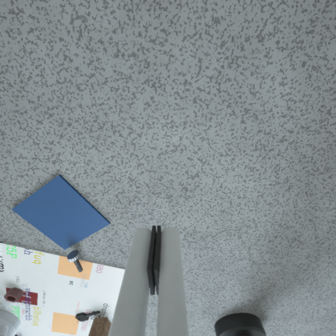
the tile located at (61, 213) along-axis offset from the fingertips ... 7.8 cm
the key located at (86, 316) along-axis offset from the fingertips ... 7.7 cm
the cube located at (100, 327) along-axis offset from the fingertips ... 6.6 cm
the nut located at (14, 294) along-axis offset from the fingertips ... 7.0 cm
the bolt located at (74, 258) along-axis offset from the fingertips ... 6.7 cm
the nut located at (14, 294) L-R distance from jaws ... 23.2 cm left
